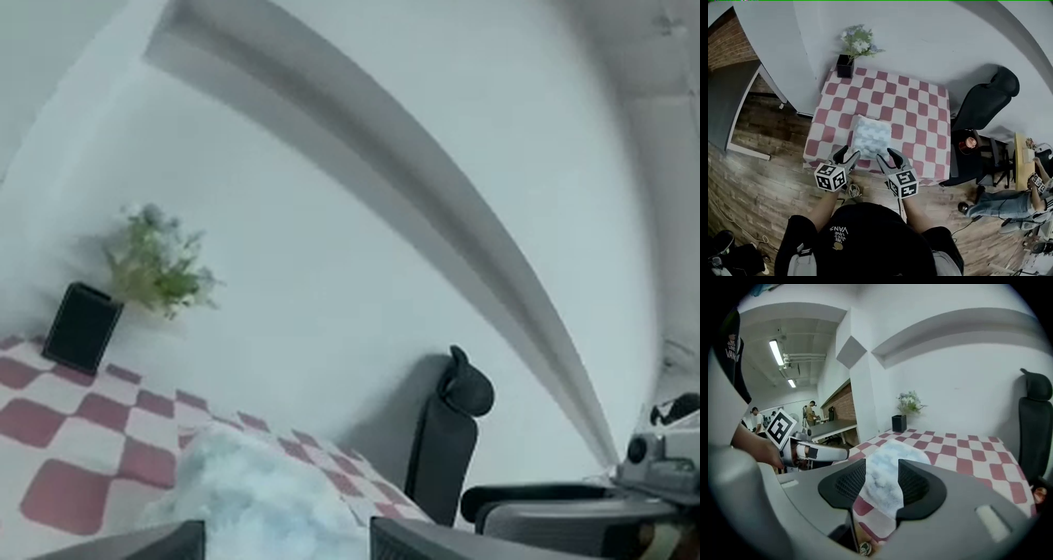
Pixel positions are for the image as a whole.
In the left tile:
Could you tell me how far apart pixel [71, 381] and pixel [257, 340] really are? Around 15.7 inches, point to point.
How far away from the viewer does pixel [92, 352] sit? The camera is 14.4 inches from pixel [92, 352].
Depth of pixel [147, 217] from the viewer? 19.4 inches, roughly.
